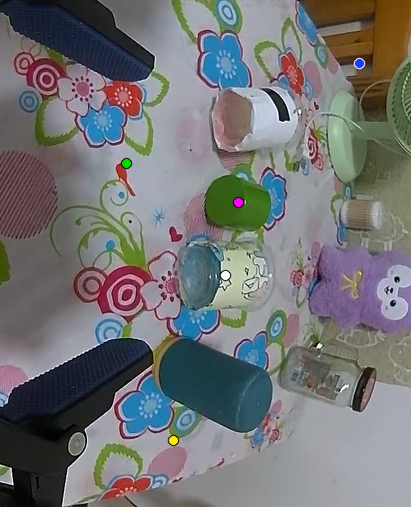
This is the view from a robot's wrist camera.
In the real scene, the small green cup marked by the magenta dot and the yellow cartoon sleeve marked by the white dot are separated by 2.8 inches, point to point.
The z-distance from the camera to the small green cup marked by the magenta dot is 12.5 inches.
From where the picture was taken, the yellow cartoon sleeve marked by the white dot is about 11.5 inches away.
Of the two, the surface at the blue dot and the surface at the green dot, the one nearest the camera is the surface at the green dot.
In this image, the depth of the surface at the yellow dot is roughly 14.3 inches.
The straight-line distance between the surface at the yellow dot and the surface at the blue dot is 33.6 inches.
